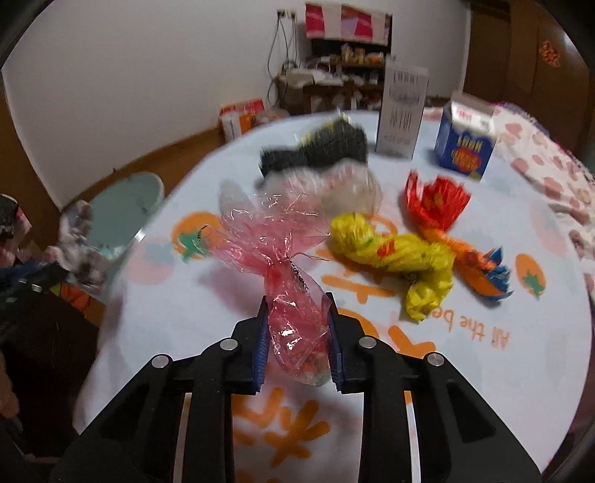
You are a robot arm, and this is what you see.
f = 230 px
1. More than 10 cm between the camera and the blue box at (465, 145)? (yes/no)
yes
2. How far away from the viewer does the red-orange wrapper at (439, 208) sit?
approx. 18.0 cm
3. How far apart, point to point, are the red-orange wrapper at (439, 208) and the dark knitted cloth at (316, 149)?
approx. 13.7 cm
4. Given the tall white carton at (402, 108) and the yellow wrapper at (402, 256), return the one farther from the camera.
the tall white carton
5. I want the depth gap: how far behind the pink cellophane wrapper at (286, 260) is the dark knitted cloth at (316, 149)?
approx. 10.8 cm
